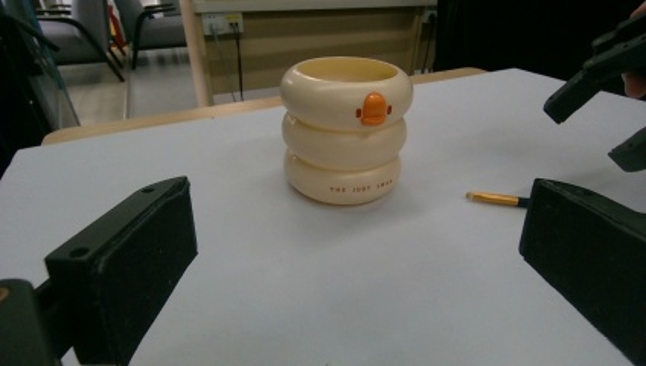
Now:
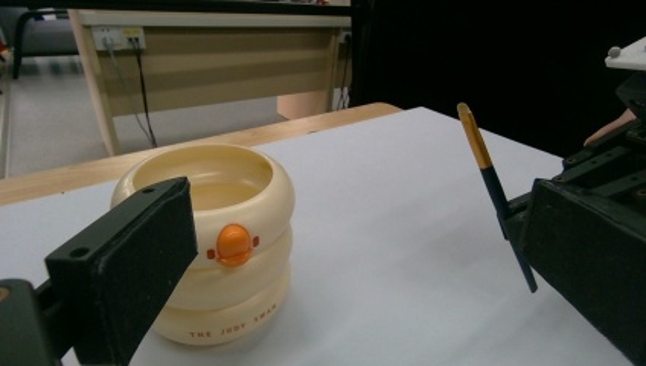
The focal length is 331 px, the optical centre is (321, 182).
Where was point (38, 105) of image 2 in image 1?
[151, 90]
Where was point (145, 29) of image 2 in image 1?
[244, 15]
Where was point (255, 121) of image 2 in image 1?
hidden
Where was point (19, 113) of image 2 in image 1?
[137, 96]
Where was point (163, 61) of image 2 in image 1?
[257, 44]
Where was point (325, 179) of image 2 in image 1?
[420, 117]
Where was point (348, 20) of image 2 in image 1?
out of view
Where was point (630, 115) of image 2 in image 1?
out of view
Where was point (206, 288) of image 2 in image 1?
[347, 149]
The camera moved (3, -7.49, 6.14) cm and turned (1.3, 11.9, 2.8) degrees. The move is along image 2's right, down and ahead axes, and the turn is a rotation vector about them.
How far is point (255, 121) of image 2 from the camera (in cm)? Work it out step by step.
Same point in image 1: hidden, so can't triangulate
Estimated depth ≈ 231.2 cm
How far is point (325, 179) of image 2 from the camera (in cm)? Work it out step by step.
Same point in image 1: (420, 117)
Lens distortion: small
Corrected for the turn = (420, 117) rotated by (-1.3, -11.9, -2.8) degrees = (345, 124)
Shift in y = 124 - 179 = -55 px
Pixels from centre = 124 - 182 = -58 px
Depth = (focal length × move down - pixels from centre × move ahead) / shift = (331 × (-7.49) - (-58) × 6.14) / (-55) = (-2479.19 - (-356.12)) / (-55) = -2123.07 / (-55) = 38.6 cm
